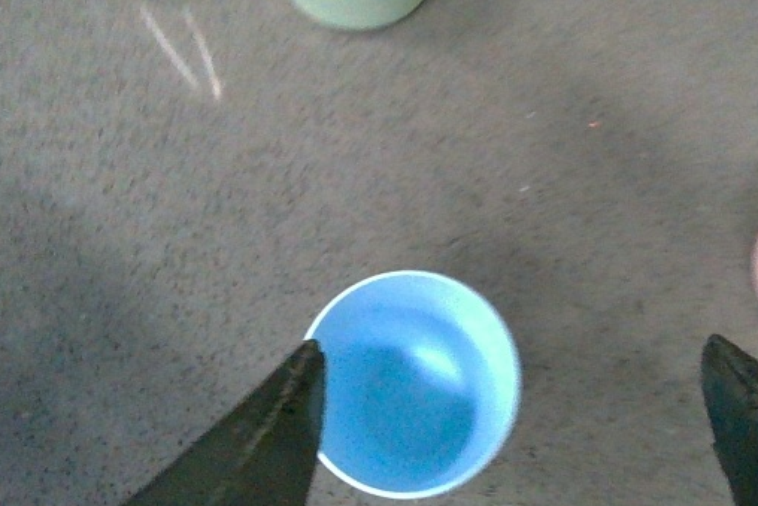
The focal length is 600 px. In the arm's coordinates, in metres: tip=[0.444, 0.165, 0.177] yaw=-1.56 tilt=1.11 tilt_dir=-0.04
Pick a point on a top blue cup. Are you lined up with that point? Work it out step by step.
Top blue cup: pixel (415, 384)
Spot straight below the gripper: (442, 484)
Error right in the picture ≈ -0.008 m
Error up in the picture ≈ 0.055 m
Picture right, in the arm's axes = (cos(yaw), sin(yaw)) = (cos(-1.56), sin(-1.56)) = (0.011, -1.000)
Picture up, in the arm's axes = (-sin(yaw), cos(yaw)) = (1.000, 0.011)
Move = error right · picture right + error up · picture up = -0.008 · (0.011, -1.000) + 0.055 · (1.000, 0.011) = (0.055, 0.009) m
Goal = tip + move = (0.444, 0.165) + (0.055, 0.009) = (0.499, 0.174) m
Length of the move = √(0.055² + 0.009²) = 0.056 m
Lined up (within 0.02 m)? 0.056 ≥ 0.02, so no
